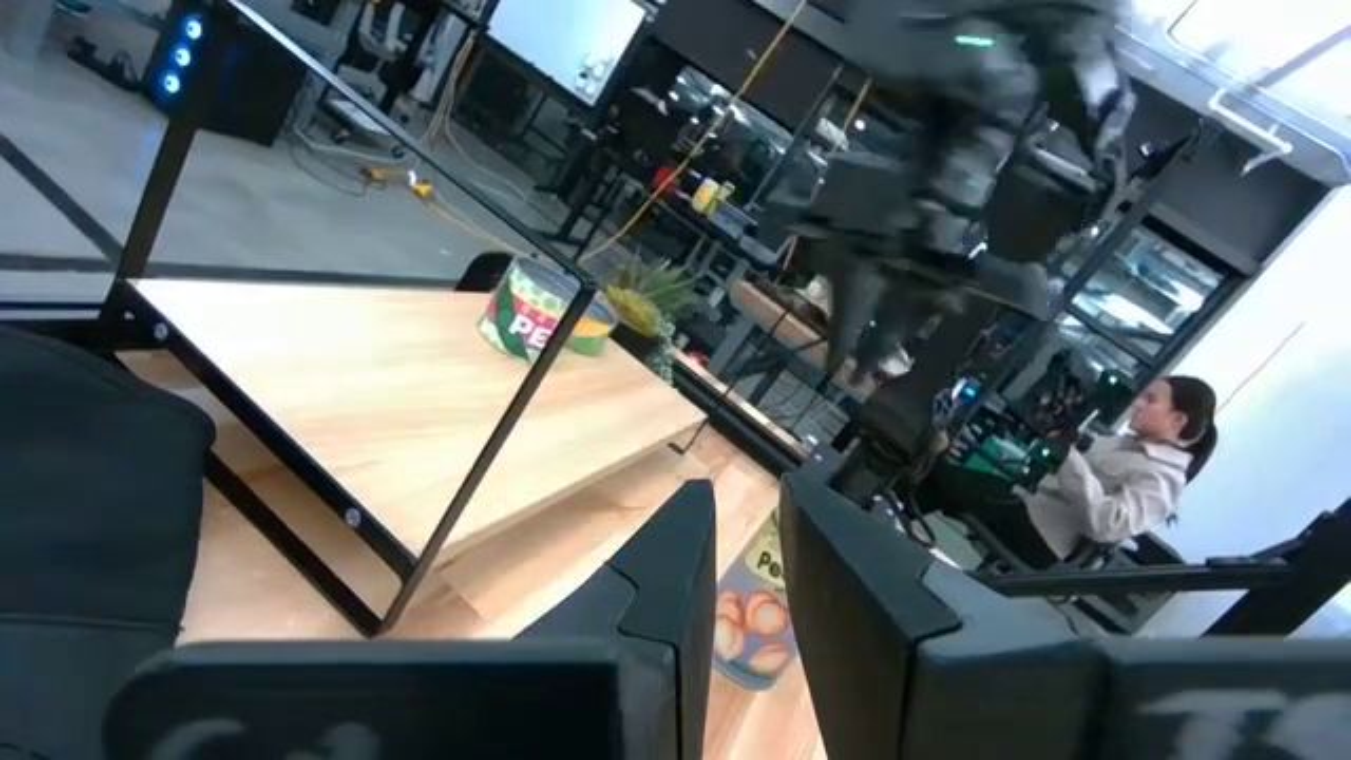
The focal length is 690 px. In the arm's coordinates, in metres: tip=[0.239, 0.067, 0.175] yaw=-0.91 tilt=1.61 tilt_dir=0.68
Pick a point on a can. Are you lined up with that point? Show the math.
Can: at (533, 315)
Where the gripper would land, going straight down: below the picture
Error right in the picture ≈ -0.071 m
Error up in the picture ≈ 0.387 m
Picture right, in the arm's axes = (cos(yaw), sin(yaw)) = (cos(-0.91), sin(-0.91)) = (0.614, -0.790)
Picture up, in the arm's axes = (-sin(yaw), cos(yaw)) = (0.790, 0.614)
Move = error right * picture right + error up * picture up = -0.071 * (0.614, -0.790) + 0.387 * (0.790, 0.614) = (0.262, 0.294) m
New position = tip + move = (0.239, 0.067) + (0.262, 0.294) = (0.501, 0.361) m
Distance to move = sqrt(0.262^2 + 0.294^2) = 0.394 m
Lined up (within 0.02 m)? 0.394 >= 0.02, so no
